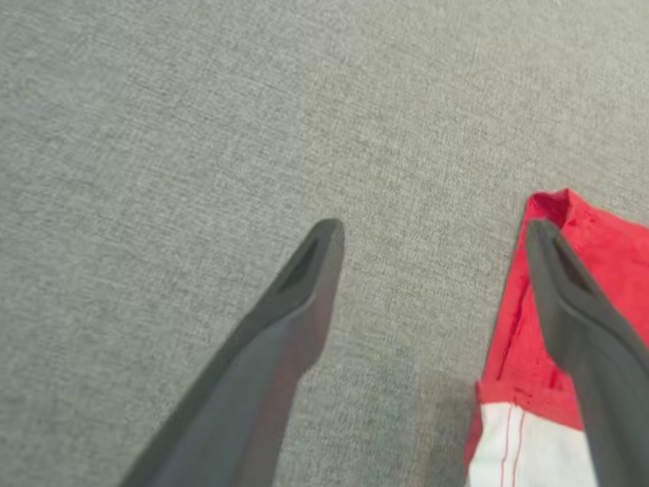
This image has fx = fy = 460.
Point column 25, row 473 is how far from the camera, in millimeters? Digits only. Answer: 140
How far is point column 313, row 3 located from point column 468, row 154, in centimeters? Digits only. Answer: 10.1
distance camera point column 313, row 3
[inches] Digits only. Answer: 8.1
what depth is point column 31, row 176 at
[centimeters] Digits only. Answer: 16.0
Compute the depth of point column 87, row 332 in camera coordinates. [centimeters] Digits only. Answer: 15.0
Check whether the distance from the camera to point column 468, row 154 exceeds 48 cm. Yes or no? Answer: No
